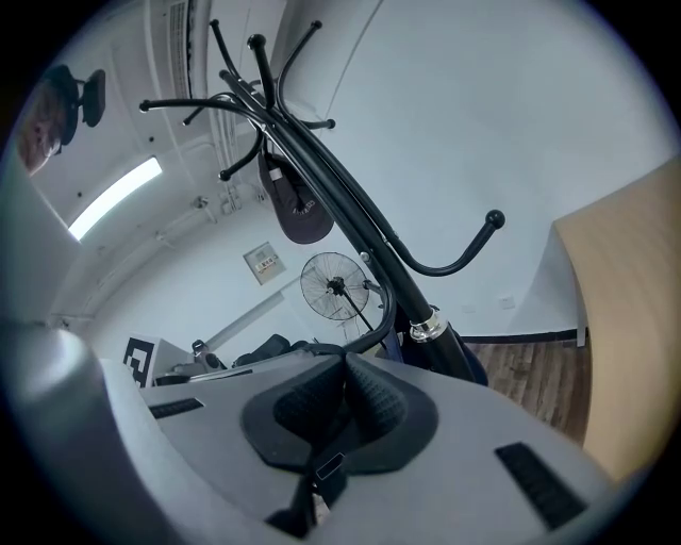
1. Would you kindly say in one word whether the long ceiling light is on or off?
On
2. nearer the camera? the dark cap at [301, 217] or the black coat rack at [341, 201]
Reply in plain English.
Looking at the dark cap at [301, 217] and the black coat rack at [341, 201], what sits nearer the lens is the black coat rack.
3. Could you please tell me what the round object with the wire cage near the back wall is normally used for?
Blowing air to cool a room
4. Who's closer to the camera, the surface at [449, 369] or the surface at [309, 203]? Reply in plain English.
From the camera's viewpoint, the closer of the surface at [449, 369] and the surface at [309, 203] is the surface at [449, 369].
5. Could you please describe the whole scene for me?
A fisheye view shows an indoor room with white walls, a long ceiling light and a wood-look floor. A black coat rack with curved hooks leans across the view with a dark cap hanging from it, and a caged fan stands behind it. The gripper is at the bottom, and part of a person wearing a cap is visible at the upper left edge.
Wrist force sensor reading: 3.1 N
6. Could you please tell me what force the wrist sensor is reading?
3.1 N
